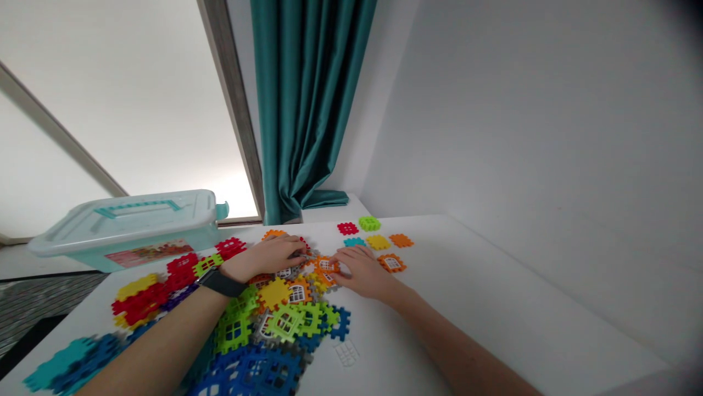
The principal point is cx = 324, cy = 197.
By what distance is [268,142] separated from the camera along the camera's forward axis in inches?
28.90

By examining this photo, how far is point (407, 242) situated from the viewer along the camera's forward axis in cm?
46.8

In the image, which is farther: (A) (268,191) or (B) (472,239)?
(A) (268,191)

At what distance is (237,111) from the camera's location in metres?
0.75

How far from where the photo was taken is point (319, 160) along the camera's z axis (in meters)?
0.88

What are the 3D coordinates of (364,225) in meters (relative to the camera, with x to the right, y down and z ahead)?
(0.115, 0.109, 0.494)

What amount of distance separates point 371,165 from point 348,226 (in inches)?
28.79

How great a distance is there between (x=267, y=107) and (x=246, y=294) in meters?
0.76

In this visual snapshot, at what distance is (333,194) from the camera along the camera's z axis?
1154 mm

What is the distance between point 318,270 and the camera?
356mm

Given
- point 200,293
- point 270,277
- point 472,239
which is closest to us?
point 200,293

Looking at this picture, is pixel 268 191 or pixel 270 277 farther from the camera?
pixel 268 191

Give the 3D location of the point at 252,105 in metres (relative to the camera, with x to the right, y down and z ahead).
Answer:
(-0.317, -0.530, 0.746)

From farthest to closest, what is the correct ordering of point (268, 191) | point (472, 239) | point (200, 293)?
point (268, 191) > point (472, 239) > point (200, 293)

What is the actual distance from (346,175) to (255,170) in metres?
0.59

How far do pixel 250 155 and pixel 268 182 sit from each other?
8.64 inches

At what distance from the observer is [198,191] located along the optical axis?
445 mm

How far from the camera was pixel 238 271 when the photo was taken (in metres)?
0.26

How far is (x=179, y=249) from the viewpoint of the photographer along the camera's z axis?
1.239 ft

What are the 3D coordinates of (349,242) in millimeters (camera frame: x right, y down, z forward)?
(65, 156, 448)

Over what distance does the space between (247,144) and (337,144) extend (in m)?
0.46

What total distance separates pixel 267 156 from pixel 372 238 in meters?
0.63
